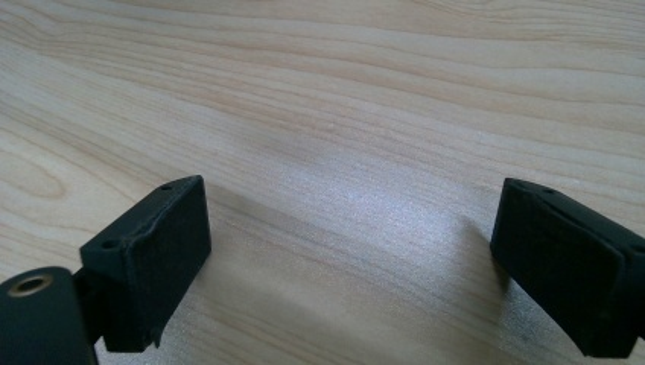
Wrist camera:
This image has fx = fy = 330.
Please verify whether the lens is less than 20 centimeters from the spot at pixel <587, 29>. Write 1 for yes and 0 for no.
1
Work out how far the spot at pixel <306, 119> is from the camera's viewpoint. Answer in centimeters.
12.2
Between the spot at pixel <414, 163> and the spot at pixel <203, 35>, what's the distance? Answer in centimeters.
10.4
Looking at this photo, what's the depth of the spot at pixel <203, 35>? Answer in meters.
0.141
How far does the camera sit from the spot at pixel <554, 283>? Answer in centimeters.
7.0
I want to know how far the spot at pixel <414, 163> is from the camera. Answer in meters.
0.114
